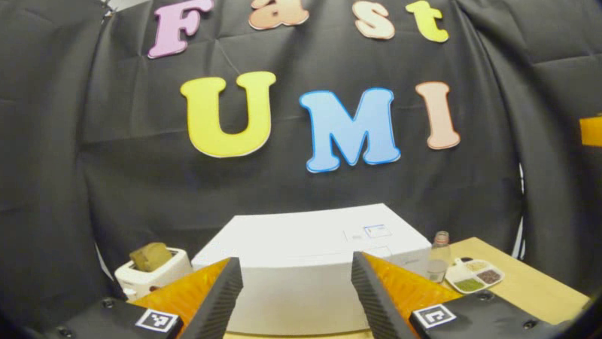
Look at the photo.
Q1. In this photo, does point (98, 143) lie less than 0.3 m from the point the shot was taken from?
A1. No.

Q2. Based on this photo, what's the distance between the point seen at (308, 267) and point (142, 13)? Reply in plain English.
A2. Straight line: 1.401 m.

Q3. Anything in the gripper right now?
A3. No, the jaws are open and look empty.

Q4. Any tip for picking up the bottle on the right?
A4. Grip gently around the body, keep it upright

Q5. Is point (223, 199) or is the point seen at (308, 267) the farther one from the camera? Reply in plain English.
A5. Point (223, 199) is further away.

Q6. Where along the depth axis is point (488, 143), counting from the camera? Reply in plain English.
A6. Close to 0.891 m.

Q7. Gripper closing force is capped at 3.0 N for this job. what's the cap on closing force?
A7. 3.0 N

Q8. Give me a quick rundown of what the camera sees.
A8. A large white box-like object sits in front of the gripper, with a black cloth backdrop behind it carrying colorful letters that read Fast UMI. On the left is a small white appliance that looks like a toaster with something brown sticking out of the top. On the right are a bottle and a small divided dish on a light wooden surface.

